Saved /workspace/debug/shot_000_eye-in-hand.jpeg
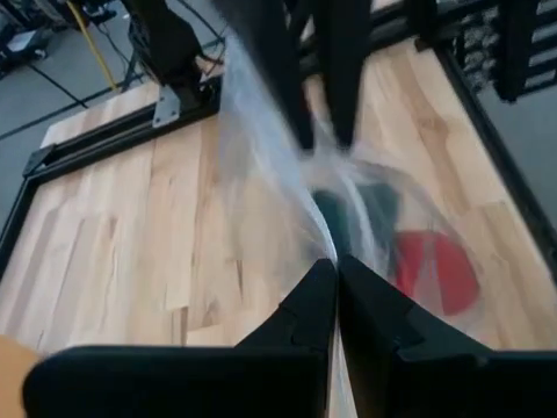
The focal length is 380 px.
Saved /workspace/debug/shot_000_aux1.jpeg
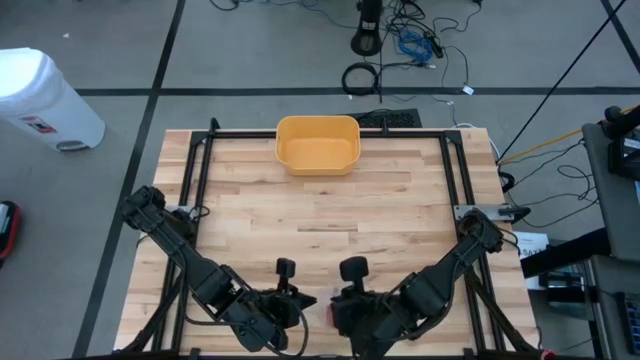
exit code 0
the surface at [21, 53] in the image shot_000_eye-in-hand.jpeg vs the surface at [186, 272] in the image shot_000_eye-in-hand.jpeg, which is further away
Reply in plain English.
Probably the surface at [21, 53] in the image shot_000_eye-in-hand.jpeg.
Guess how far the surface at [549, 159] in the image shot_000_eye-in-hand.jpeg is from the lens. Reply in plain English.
Approximately 124.0cm.
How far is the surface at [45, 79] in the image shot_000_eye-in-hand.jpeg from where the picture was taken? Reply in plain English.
That's 353.2cm.
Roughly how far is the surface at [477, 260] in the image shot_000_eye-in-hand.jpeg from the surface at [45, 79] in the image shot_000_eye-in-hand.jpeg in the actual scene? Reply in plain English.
About 411.3cm apart.
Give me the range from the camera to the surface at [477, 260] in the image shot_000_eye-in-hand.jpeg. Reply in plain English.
I'd say 34.4cm.
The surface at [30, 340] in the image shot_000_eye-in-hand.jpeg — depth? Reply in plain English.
The surface at [30, 340] in the image shot_000_eye-in-hand.jpeg sits about 53.3cm away.
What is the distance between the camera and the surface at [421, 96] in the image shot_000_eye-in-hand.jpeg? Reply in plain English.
48.4cm or so.
